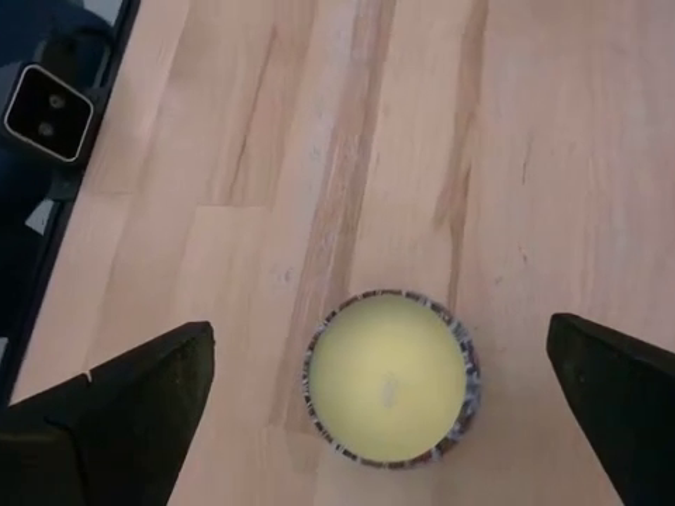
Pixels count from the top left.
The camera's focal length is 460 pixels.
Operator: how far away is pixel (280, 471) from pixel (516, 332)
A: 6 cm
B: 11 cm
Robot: B
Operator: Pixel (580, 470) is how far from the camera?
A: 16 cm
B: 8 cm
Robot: A
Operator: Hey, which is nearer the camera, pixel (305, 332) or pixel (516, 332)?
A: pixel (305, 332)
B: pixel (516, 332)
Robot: B
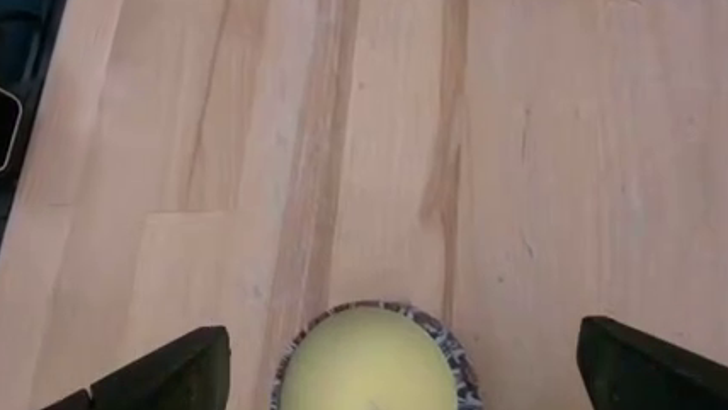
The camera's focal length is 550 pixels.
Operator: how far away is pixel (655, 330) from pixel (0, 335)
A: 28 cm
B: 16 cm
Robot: A
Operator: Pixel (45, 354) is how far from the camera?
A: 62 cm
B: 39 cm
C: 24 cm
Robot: C
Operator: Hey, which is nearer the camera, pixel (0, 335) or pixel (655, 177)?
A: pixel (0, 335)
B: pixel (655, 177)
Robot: B
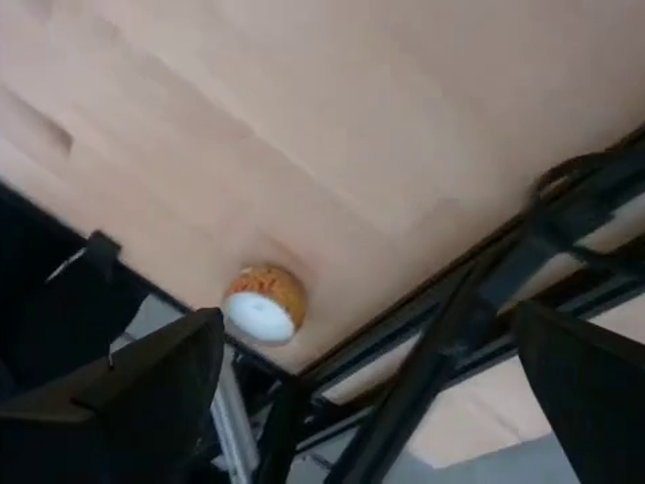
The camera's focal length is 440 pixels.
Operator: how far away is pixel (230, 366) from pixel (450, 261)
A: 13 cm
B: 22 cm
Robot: B
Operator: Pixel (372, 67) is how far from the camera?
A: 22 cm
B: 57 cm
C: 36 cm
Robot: A
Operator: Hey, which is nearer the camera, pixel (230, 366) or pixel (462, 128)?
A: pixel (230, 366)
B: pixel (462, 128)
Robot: B
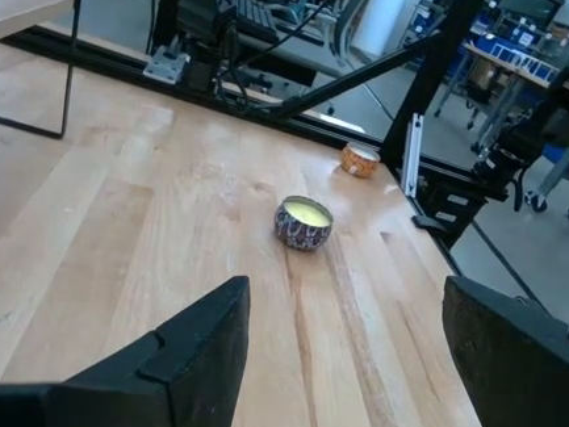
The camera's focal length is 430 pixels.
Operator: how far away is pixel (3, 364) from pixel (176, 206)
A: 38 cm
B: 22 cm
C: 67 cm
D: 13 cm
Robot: B
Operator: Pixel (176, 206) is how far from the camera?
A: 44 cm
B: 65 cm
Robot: A
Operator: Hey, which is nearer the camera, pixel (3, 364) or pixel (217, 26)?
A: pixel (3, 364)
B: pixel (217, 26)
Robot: A
